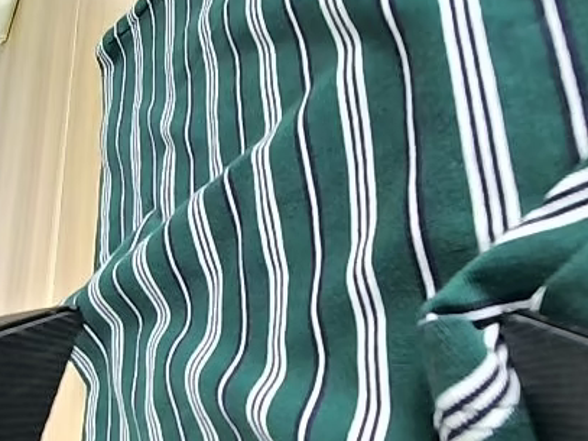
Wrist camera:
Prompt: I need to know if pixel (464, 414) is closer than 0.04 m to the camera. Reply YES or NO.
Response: NO

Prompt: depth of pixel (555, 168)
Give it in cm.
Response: Close to 9.0 cm.

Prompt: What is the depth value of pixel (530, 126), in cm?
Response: 9.5 cm or so.

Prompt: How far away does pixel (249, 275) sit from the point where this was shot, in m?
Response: Pixel (249, 275) sits about 0.144 m away.

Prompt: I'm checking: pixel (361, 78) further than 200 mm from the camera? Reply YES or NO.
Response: NO

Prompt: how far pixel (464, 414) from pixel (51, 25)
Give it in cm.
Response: 48.2 cm

